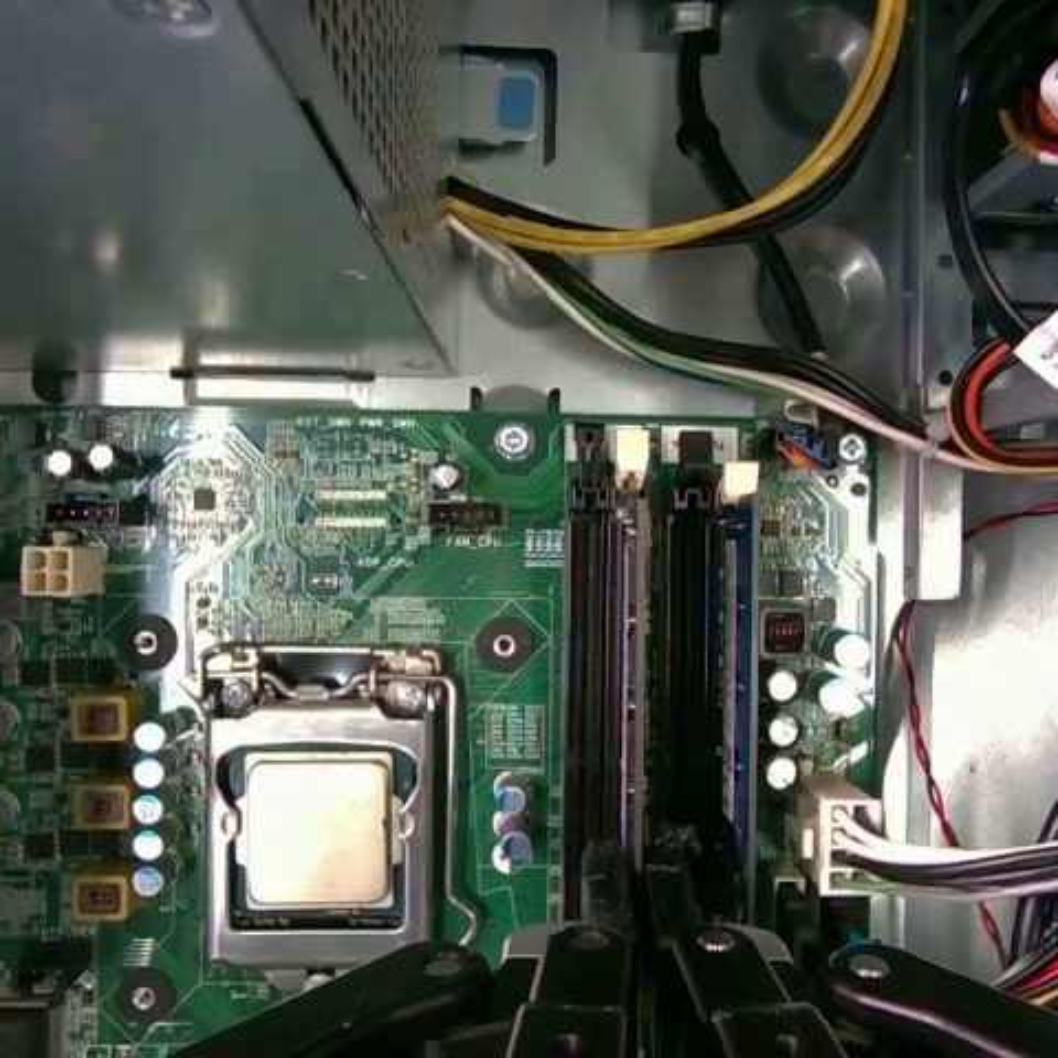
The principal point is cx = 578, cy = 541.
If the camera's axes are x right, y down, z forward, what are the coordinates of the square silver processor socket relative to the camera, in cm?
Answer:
(-5.4, 6.2, 17.8)
